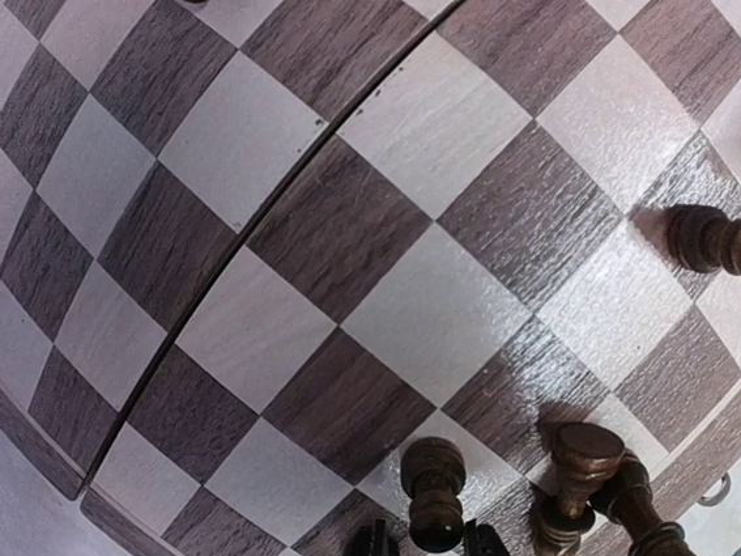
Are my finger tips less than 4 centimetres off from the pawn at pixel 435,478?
yep
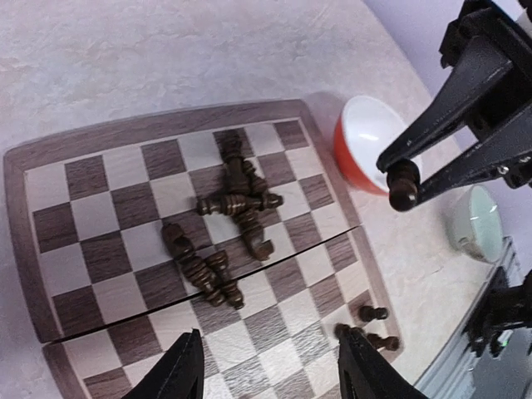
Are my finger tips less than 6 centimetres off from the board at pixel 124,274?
nope
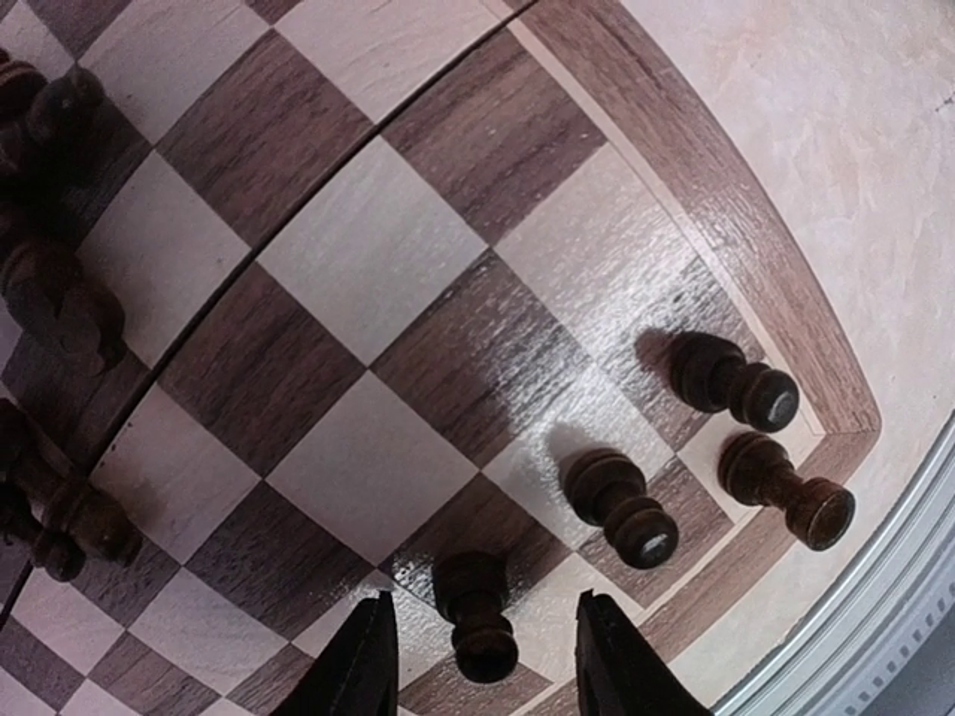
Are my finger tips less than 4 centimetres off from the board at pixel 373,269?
nope
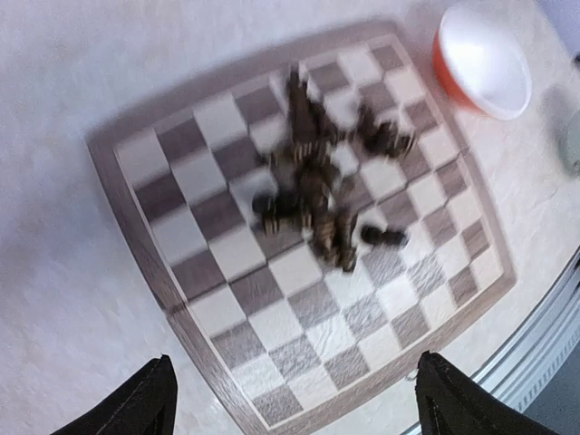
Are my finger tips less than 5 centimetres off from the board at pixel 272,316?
nope
